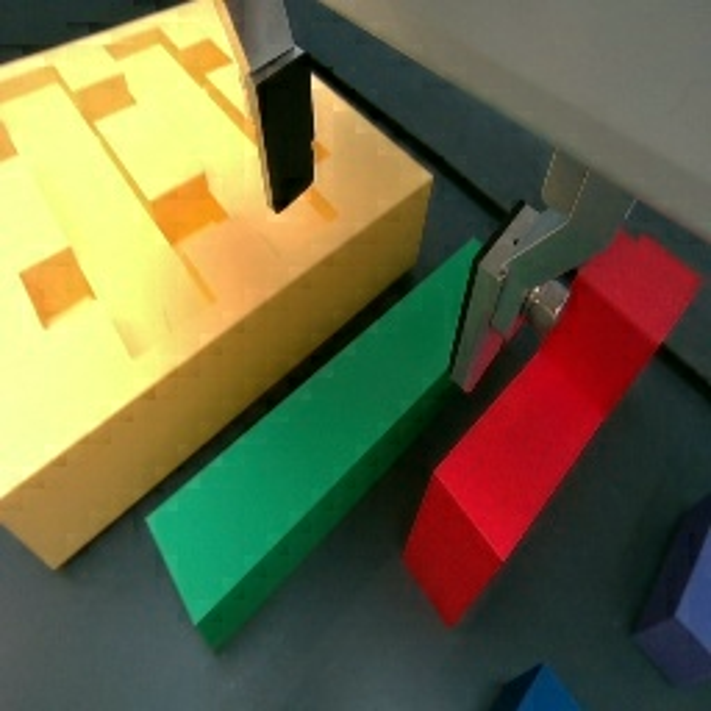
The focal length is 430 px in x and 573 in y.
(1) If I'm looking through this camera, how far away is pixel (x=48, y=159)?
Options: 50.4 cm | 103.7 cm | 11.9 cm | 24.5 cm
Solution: 24.5 cm
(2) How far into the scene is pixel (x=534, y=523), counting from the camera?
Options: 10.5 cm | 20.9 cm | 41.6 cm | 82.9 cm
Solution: 20.9 cm
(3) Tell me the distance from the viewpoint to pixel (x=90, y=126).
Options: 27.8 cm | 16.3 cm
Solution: 27.8 cm
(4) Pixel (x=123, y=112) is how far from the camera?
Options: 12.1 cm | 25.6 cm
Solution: 25.6 cm
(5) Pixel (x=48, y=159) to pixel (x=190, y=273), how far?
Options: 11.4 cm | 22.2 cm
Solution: 11.4 cm
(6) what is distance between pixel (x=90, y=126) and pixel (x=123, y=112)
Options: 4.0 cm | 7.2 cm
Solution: 4.0 cm
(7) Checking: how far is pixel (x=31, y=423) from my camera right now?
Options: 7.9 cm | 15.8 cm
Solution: 15.8 cm
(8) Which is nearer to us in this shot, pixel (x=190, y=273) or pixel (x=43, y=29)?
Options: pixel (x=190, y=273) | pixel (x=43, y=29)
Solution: pixel (x=190, y=273)
